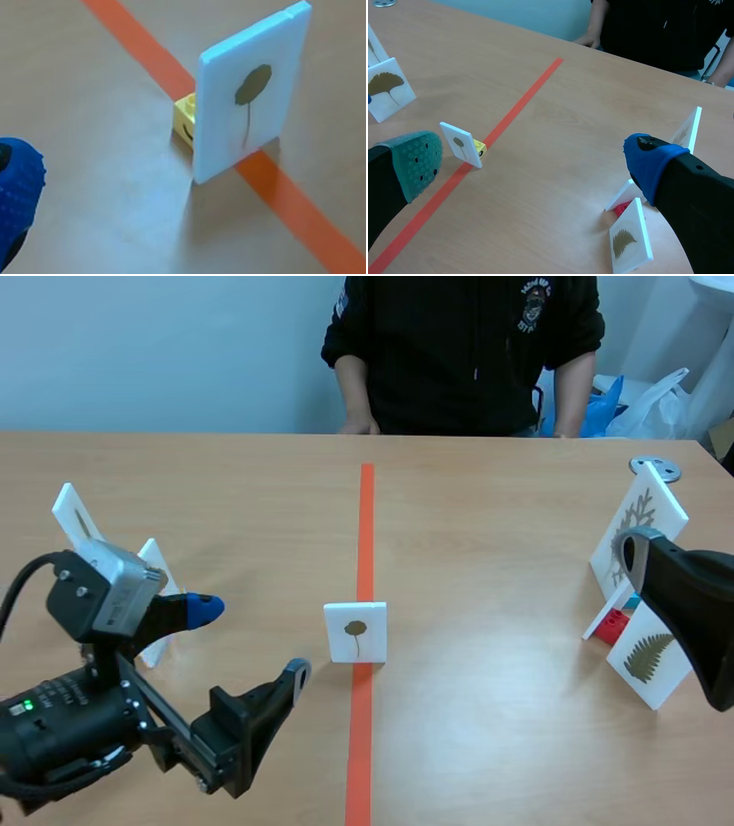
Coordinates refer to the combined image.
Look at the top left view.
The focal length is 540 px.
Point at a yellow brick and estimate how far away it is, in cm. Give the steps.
Location: (183, 120)
Edges: (183, 139), (185, 95)
Size in the image = √((185 - 183)² + (139 - 95)²) = 44 px
Actual size ≈ 2.2 cm
Distance from the camera = focal length · actual size / size in the image = 540 · 2.2 / 44 = 27.0 cm
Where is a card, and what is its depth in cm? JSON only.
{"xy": [251, 92], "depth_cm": 22.9}
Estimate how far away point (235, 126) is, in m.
0.24
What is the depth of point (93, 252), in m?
0.23
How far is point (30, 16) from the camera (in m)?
0.31
